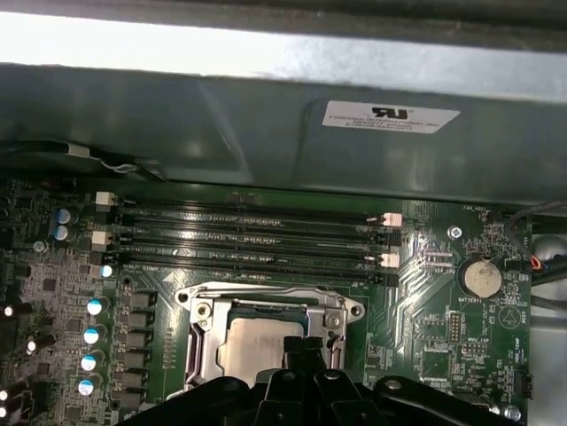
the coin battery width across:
2 centimeters
